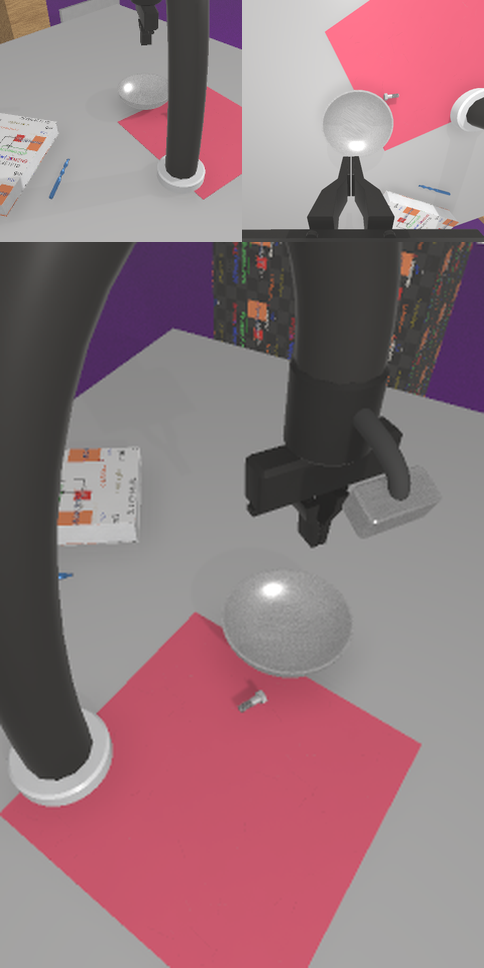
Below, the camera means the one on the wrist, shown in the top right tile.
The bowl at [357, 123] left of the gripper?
no
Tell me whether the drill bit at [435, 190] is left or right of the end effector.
right
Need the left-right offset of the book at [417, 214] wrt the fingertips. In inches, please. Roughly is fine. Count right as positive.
+7
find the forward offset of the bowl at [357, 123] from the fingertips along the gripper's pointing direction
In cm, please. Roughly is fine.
15
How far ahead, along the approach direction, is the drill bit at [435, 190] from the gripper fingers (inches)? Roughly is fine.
6
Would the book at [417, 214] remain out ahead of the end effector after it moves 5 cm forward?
yes
